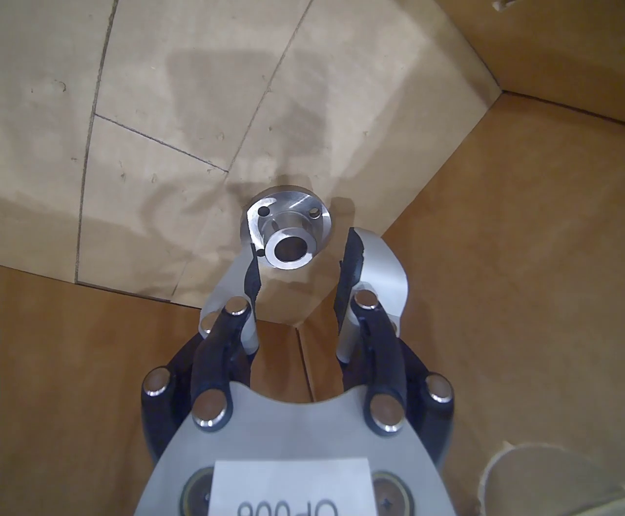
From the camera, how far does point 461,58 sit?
0.340ft

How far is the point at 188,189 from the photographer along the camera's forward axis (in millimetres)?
124

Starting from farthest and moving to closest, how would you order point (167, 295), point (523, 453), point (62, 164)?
point (167, 295) > point (62, 164) > point (523, 453)

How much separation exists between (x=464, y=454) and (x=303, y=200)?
141 millimetres

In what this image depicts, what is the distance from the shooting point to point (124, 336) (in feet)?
0.466

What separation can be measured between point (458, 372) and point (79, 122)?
0.672ft

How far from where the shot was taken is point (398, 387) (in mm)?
63

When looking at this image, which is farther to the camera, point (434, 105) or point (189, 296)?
point (189, 296)

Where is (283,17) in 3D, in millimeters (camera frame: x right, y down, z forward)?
(-7, -92, 86)

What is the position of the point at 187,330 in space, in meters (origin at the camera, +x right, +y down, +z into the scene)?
(-0.082, 0.056, 0.167)

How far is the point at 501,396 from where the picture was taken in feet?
0.289

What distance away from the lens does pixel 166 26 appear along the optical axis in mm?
81

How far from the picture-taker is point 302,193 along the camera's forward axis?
0.425 feet

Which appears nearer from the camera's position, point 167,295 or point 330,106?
point 330,106

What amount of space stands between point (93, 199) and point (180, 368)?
10.4 cm

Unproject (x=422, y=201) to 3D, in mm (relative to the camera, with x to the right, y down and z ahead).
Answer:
(77, -33, 147)

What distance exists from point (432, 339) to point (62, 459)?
183 millimetres

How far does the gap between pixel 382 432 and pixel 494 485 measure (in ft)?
0.270

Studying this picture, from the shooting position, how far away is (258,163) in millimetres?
121

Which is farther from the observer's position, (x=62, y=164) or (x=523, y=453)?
(x=62, y=164)

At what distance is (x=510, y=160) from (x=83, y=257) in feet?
0.797

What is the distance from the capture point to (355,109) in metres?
0.112

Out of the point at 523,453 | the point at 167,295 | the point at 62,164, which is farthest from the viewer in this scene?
the point at 167,295
